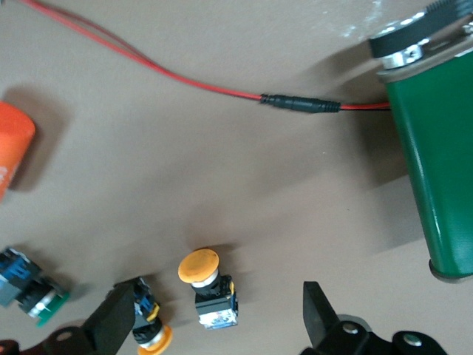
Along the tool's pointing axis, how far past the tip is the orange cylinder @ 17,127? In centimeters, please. Around 5.3 cm forward.
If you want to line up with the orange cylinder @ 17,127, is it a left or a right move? Going by the photo, left.
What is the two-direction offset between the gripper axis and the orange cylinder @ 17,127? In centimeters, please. It's 15.3 cm left and 9.7 cm up.
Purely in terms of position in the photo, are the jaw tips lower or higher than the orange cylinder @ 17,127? In the photo, the jaw tips appear lower than the orange cylinder @ 17,127.
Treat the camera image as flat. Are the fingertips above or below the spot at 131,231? In the camera image, the fingertips are below the spot at 131,231.
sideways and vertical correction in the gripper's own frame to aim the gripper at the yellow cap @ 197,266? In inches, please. The gripper should go 1.1 in left and 0.9 in down.
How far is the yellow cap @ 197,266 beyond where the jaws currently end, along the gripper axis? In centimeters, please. 9.1 cm ahead.
